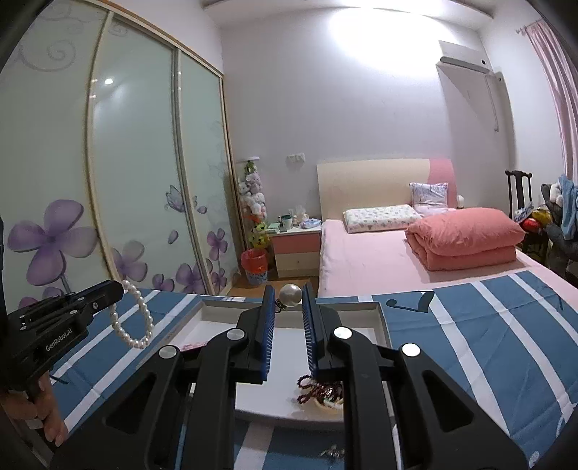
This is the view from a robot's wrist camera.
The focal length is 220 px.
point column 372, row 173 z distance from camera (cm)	199
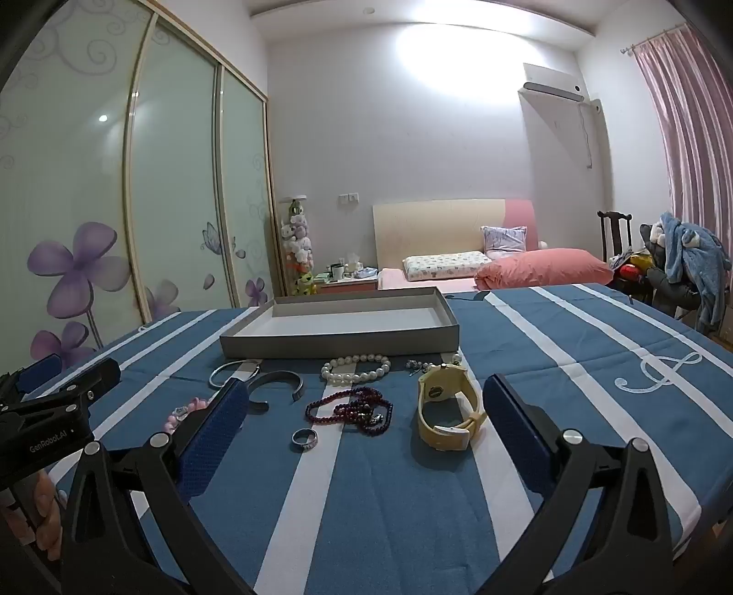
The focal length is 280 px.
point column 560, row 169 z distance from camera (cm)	209
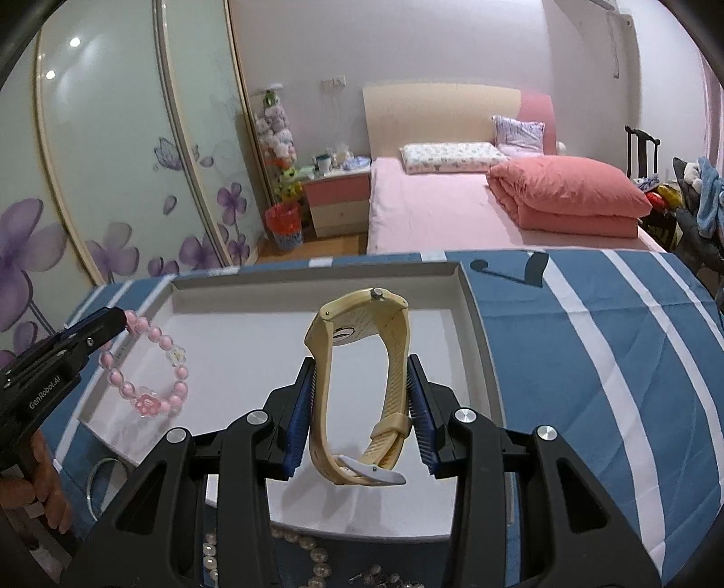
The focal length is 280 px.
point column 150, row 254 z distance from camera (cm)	97
